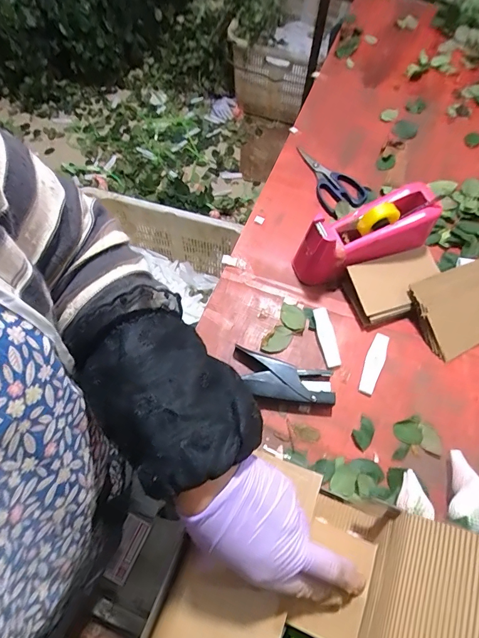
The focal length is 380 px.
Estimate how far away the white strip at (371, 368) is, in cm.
54.0
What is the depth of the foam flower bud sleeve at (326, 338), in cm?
55.7
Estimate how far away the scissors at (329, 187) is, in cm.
67.7
